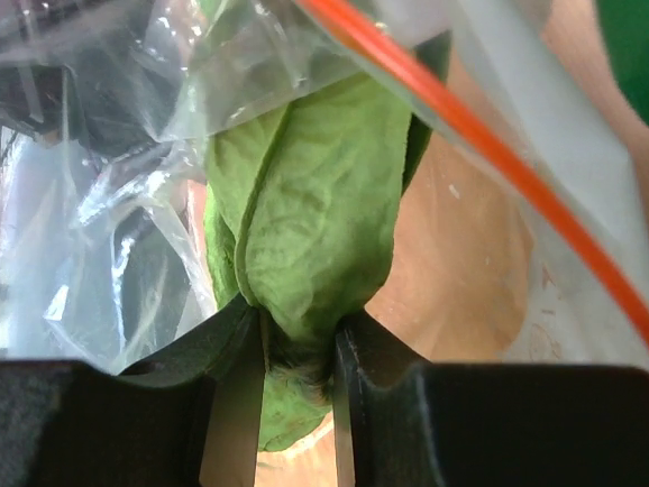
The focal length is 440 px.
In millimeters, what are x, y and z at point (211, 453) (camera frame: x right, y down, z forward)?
(-18, 33, 69)

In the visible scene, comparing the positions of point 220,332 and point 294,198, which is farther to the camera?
point 294,198

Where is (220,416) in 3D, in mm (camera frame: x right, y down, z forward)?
(-18, 29, 74)

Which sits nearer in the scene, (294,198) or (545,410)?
(545,410)

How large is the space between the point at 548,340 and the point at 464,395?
0.558 ft

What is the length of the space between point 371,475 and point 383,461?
1.1 cm

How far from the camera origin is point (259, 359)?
4.61 inches

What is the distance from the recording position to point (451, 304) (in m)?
0.209

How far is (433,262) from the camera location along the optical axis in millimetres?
217

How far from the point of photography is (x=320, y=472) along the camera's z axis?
248 mm

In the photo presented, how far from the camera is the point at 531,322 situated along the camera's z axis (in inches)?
7.26

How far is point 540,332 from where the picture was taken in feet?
0.596

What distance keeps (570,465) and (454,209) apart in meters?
0.192

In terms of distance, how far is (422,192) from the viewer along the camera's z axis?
0.741 ft

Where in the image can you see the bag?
(131,221)

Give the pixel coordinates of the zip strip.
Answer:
[456, 121]

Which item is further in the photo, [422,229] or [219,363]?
[422,229]

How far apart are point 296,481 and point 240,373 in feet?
0.658

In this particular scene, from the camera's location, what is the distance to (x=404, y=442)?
0.045 m
